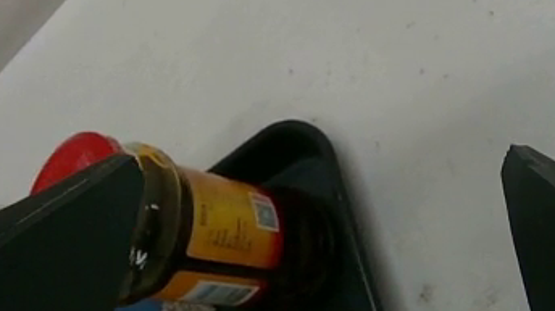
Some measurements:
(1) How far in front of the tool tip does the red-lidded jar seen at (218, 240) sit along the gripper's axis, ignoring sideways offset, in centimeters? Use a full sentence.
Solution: For the fingertips to be even with the red-lidded jar seen at (218, 240), the arm must advance 3.8 cm.
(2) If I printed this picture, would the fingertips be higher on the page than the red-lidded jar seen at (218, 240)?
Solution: Yes.
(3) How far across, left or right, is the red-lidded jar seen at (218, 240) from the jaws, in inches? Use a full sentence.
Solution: The left-right offset of the red-lidded jar seen at (218, 240) with respect to the end effector is 1.8 in left.
